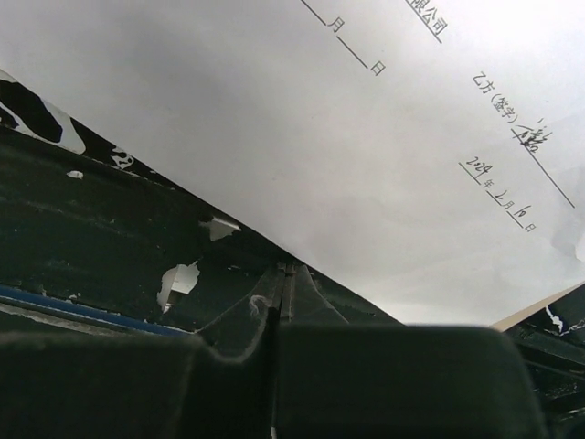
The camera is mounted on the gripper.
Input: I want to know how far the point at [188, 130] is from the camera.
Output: Its depth is about 112 millimetres.
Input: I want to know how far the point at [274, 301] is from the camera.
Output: Its depth is about 100 millimetres.
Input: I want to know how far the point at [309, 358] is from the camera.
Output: Its depth is about 32 millimetres.
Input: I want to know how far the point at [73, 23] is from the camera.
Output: Its depth is about 95 millimetres.
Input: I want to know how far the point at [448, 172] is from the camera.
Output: Its depth is about 123 millimetres.
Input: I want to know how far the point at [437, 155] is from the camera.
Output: Its depth is about 119 millimetres.
